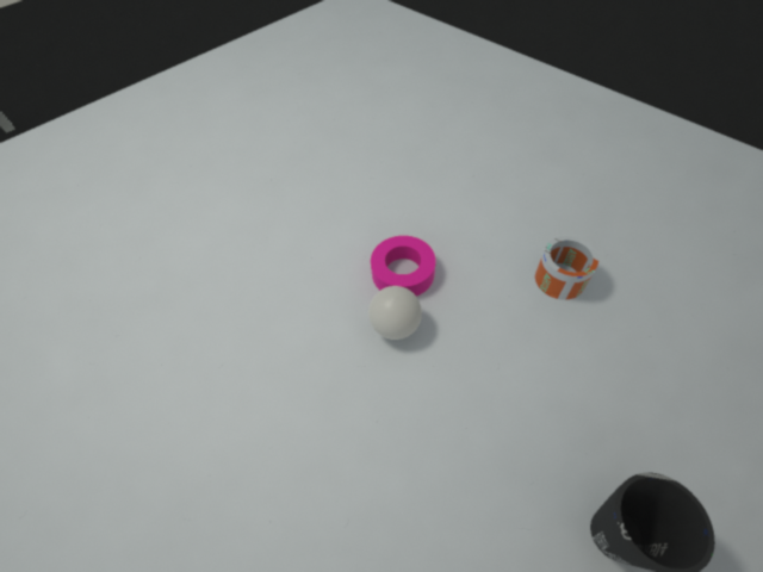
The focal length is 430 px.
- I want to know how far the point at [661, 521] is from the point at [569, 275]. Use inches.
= 6.8
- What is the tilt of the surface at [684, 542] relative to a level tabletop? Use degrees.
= 83
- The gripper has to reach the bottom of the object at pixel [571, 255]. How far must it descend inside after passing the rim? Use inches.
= 1.2
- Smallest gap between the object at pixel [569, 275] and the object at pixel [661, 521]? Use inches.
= 6.1
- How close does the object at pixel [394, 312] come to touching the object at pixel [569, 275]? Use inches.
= 4.3
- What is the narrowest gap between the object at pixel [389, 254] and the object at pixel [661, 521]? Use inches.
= 7.7
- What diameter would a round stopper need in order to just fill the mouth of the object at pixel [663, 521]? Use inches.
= 1.6
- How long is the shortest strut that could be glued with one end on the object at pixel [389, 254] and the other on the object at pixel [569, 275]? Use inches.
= 3.5
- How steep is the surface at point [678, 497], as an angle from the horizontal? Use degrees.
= 83
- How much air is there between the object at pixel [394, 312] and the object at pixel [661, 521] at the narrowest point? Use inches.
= 6.4
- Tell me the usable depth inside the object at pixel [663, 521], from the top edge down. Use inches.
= 2.3
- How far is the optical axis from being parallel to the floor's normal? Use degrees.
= 35
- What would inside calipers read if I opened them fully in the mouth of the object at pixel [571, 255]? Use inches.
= 1.3
